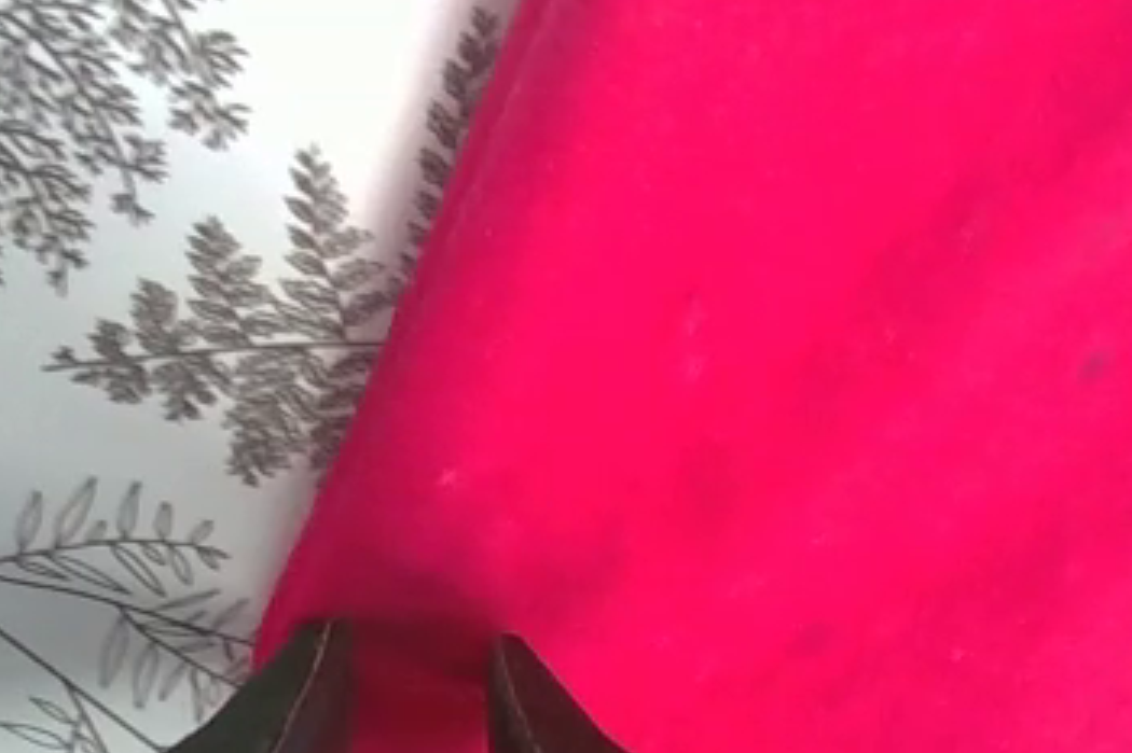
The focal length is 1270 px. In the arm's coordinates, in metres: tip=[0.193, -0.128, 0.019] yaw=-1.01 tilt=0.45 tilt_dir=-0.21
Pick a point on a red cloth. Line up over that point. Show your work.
Red cloth: at (929, 366)
Going straight down, the gripper lands at: (398, 644)
Error right in the picture ≈ 0.066 m
Error up in the picture ≈ 0.028 m
Picture right, in the arm's axes = (cos(yaw), sin(yaw)) = (cos(-1.01), sin(-1.01)) = (0.532, -0.847)
Picture up, in the arm's axes = (-sin(yaw), cos(yaw)) = (0.847, 0.532)
Move = error right × picture right + error up × picture up = 0.066 × (0.532, -0.847) + 0.028 × (0.847, 0.532) = (0.059, -0.041) m
Goal = tip + move = (0.193, -0.128) + (0.059, -0.041) = (0.252, -0.169) m
Length of the move = √(0.059² + (-0.041)²) = 0.072 m
Already lined up (within 0.02 m)? 0.072 ≥ 0.02, so no
